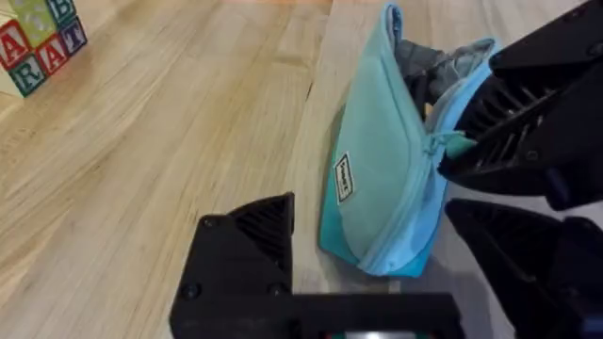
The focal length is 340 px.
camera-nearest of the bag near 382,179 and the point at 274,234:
The point at 274,234
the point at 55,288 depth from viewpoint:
212 millimetres
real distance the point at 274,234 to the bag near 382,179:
93 millimetres
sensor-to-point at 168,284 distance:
221 millimetres
